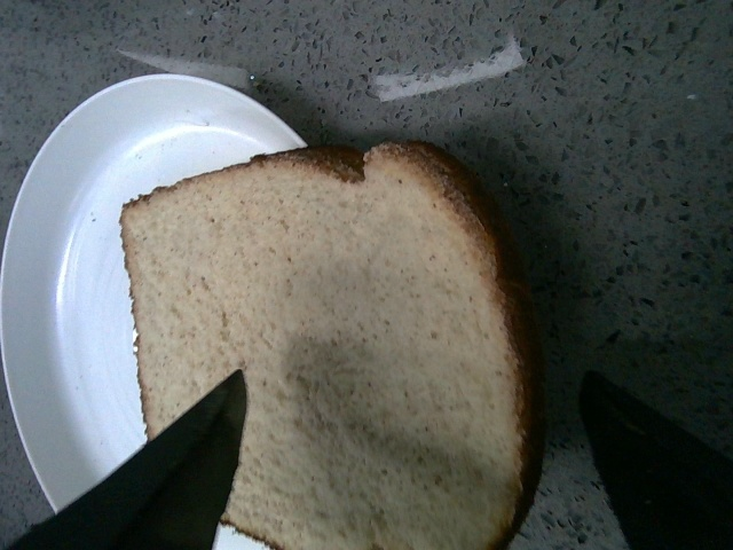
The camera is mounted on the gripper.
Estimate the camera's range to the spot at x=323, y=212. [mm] Maybe 104 millimetres.
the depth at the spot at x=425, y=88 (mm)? Approximately 125 millimetres.
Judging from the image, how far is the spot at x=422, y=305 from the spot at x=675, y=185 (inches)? About 2.5 inches apart.
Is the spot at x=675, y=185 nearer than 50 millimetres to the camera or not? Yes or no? no
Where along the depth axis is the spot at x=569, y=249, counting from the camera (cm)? I'd estimate 11.2 centimetres.
